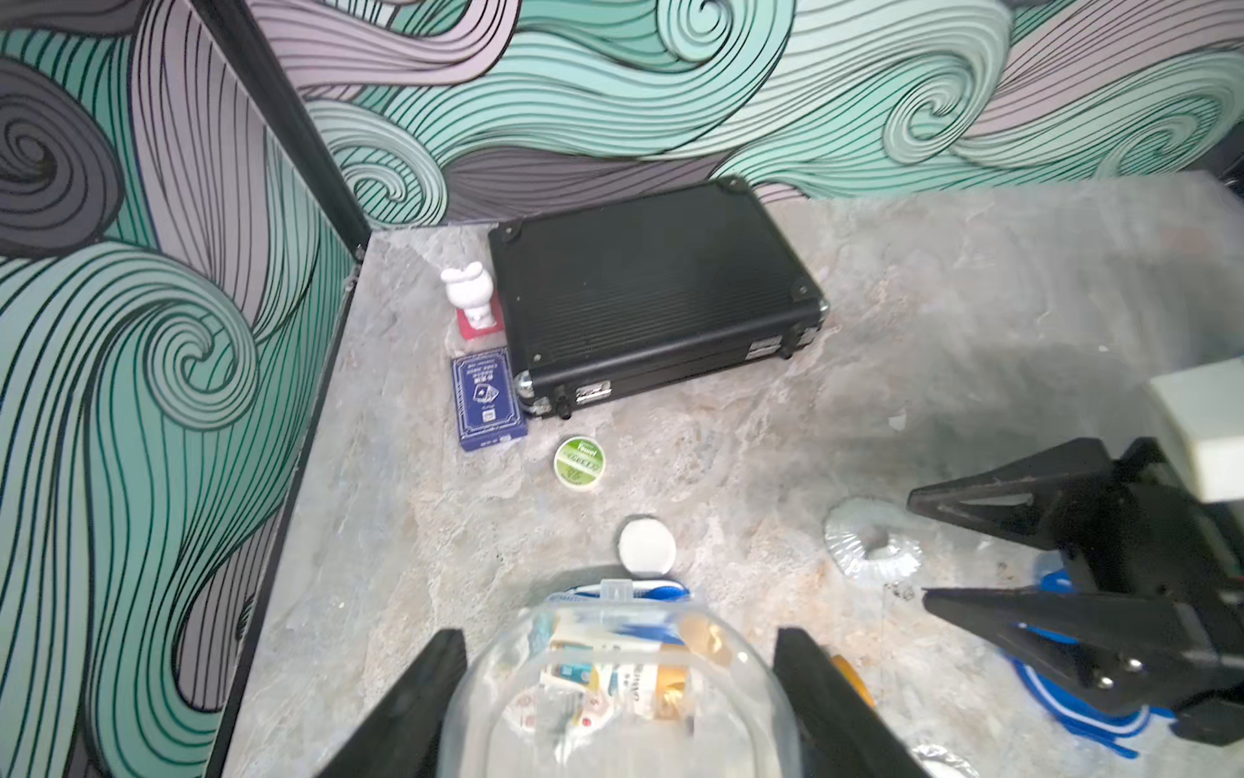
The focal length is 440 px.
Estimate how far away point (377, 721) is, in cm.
6.8
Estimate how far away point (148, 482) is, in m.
0.310
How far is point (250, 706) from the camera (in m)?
0.316
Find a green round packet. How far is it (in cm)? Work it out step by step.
Position in the image: (580, 455)
Edges: (571, 488), (587, 438)
Size in the image = √((587 − 571)² + (488 − 438)²) = 52 px
Physical size ≈ 4.5 cm
Distance from the camera = focal length × physical size ÷ size in the image = 440 × 4.5 ÷ 52 = 38.1 cm
